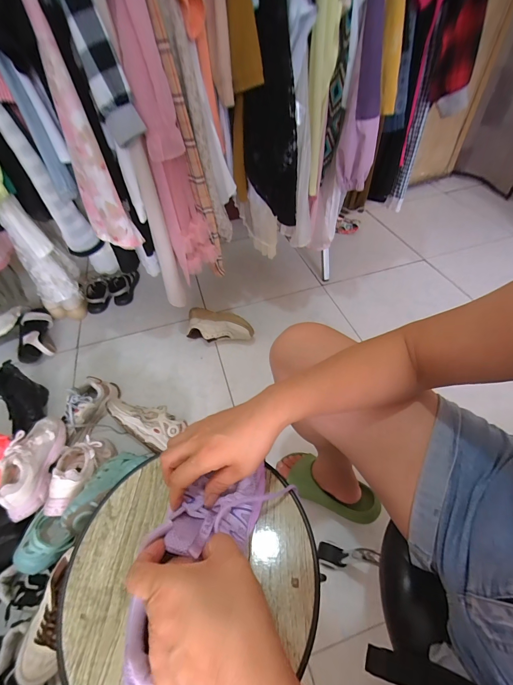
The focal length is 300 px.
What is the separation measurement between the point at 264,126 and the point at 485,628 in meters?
0.845

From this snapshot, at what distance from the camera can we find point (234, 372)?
1002mm

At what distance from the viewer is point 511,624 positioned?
9.85 inches

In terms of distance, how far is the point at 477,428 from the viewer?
38.9 centimetres

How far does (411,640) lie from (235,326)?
31.92 inches

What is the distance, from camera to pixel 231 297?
1191mm

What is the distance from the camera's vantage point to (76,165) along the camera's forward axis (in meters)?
0.637

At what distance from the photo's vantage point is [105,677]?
0.286 m

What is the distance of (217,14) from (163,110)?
0.588 ft

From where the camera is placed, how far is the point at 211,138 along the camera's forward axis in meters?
0.688

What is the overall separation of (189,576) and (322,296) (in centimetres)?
109.6

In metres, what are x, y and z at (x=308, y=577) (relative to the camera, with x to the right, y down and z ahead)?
(0.057, 0.254, 0.326)

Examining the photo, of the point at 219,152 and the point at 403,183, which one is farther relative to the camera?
the point at 403,183

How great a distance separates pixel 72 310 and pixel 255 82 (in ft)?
3.217

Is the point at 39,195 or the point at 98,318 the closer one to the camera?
the point at 39,195

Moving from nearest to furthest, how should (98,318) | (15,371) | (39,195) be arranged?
1. (39,195)
2. (15,371)
3. (98,318)

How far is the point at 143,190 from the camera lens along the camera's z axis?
2.312ft

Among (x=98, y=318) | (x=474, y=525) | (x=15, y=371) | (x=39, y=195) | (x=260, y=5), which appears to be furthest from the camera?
(x=98, y=318)

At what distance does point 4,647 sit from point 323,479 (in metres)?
0.664

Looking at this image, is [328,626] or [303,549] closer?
[303,549]

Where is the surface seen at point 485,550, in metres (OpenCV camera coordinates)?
(0.226, 0.204, 0.298)

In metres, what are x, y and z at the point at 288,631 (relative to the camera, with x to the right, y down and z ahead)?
(0.032, 0.286, 0.300)

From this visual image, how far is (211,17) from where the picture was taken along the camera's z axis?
21.15 inches
